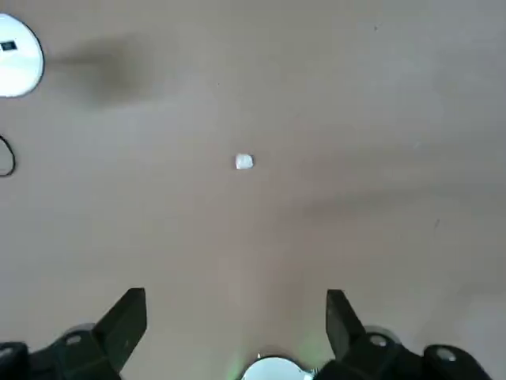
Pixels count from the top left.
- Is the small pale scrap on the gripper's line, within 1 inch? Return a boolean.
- false
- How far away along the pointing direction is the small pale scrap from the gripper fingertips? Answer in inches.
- 17.4 inches from the fingertips.
